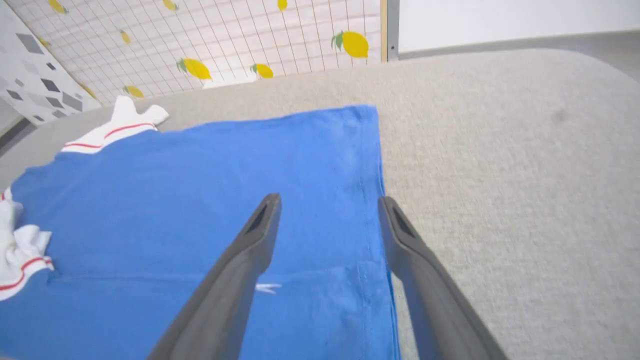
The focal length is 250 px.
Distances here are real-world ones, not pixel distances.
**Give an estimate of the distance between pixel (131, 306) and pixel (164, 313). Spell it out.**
Thirty-four millimetres.

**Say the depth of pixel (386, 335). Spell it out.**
One hundred forty-four millimetres.

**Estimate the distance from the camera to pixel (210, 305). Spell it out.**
Sixty millimetres.

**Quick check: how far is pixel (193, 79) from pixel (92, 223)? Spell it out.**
Eight hundred eighty millimetres.

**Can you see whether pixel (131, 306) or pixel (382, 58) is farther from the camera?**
Pixel (382, 58).

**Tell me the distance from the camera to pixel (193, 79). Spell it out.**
Nine hundred sixty-six millimetres.

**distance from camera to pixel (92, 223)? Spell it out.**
Two hundred fifty-two millimetres.

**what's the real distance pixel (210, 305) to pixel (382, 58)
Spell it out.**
Nine hundred seventeen millimetres.

